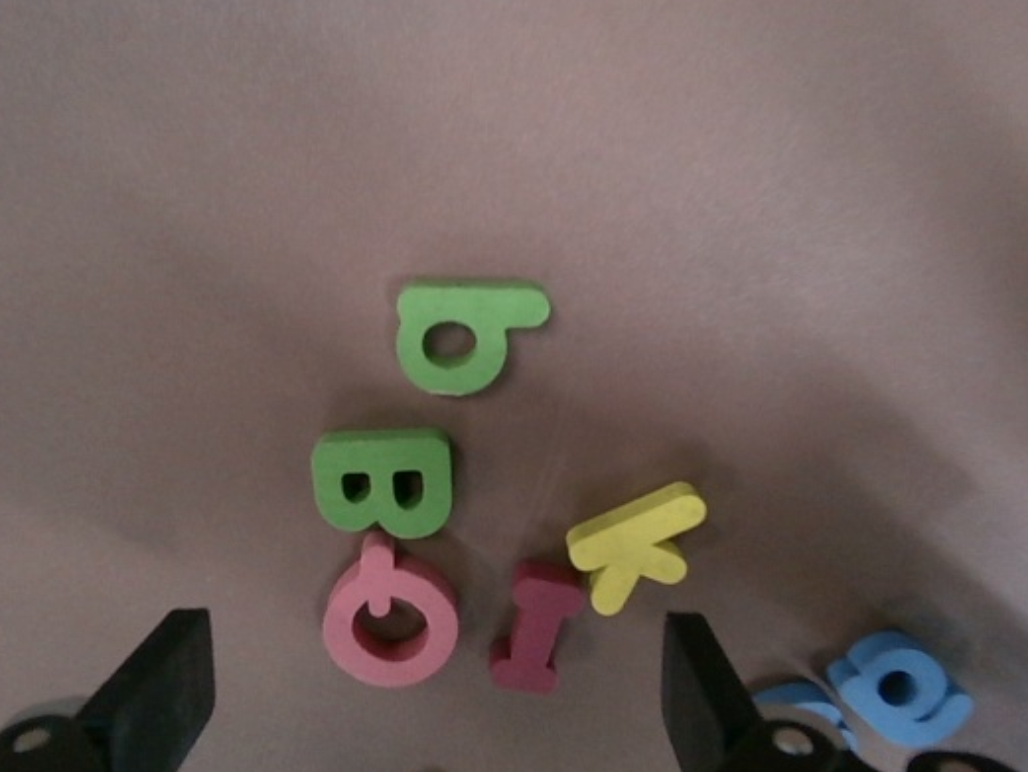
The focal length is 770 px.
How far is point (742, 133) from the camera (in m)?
0.16
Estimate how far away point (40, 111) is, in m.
0.16
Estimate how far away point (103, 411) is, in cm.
17.4
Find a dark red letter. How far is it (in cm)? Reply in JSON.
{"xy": [535, 624], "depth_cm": 18.4}
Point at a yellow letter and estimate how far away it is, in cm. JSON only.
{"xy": [634, 547], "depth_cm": 17.9}
